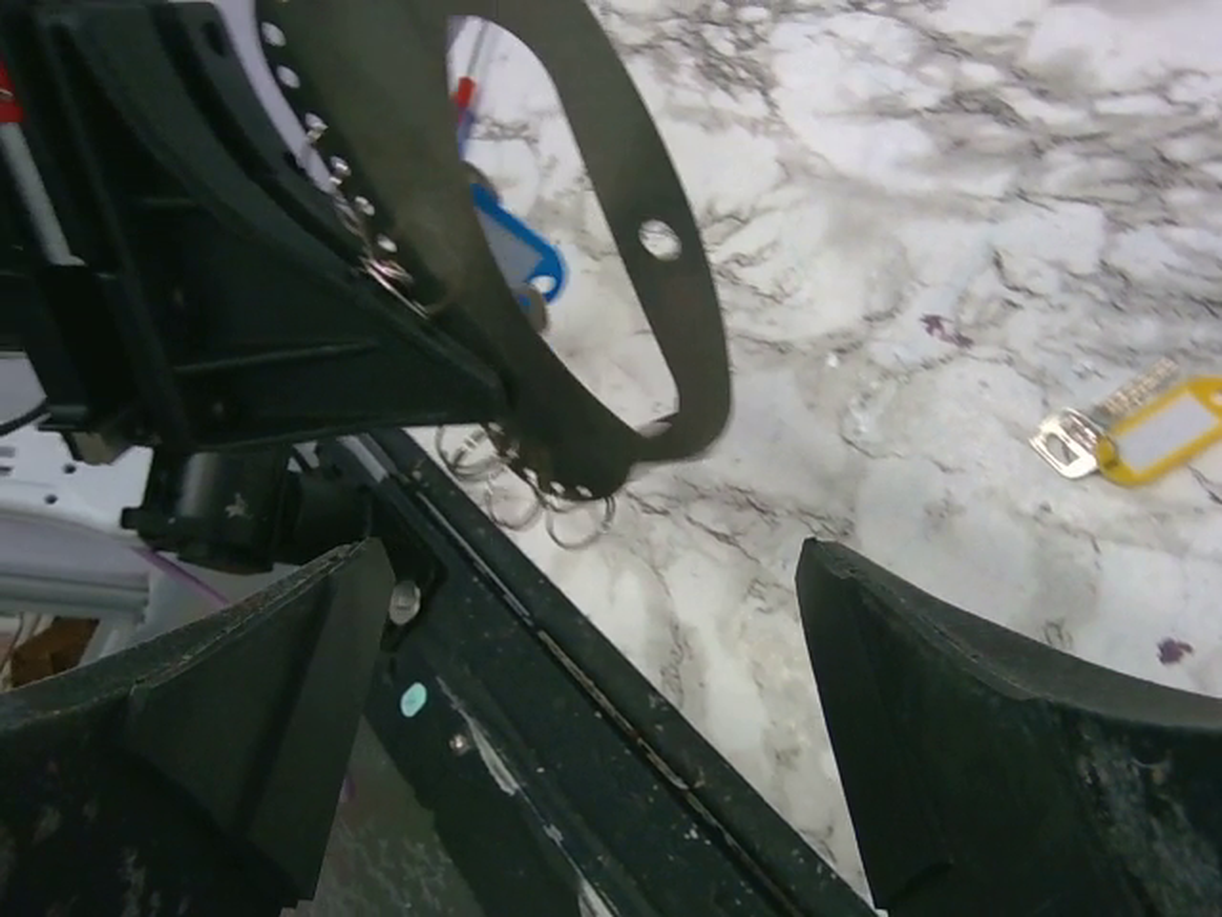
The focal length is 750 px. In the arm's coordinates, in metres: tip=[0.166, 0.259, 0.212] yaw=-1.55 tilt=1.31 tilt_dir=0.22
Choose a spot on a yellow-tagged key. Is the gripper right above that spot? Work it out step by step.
Yellow-tagged key: at (1159, 438)
Where the gripper would land: (905, 656)
Offset right in the picture ≈ 0.100 m
Offset up in the picture ≈ 0.066 m
Picture right, in the arm's axes = (cos(yaw), sin(yaw)) = (cos(-1.55), sin(-1.55)) = (0.021, -1.000)
Picture up, in the arm's axes = (-sin(yaw), cos(yaw)) = (1.000, 0.021)
Move = offset right * picture right + offset up * picture up = 0.100 * (0.021, -1.000) + 0.066 * (1.000, 0.021) = (0.068, -0.099) m
Target = tip + move = (0.166, 0.259) + (0.068, -0.099) = (0.234, 0.160) m
Distance to move = sqrt(0.068^2 + (-0.099)^2) = 0.120 m
Lined up (within 0.02 m)? 0.120 >= 0.02, so no
